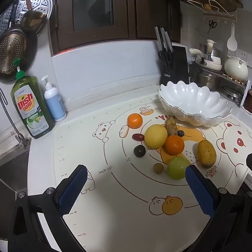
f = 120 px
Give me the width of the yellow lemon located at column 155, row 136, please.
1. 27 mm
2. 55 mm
2. 55 mm
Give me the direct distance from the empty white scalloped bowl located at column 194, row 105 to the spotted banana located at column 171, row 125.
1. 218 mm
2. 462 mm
1. 218 mm
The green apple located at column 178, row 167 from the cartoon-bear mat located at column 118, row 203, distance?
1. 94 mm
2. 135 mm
2. 135 mm
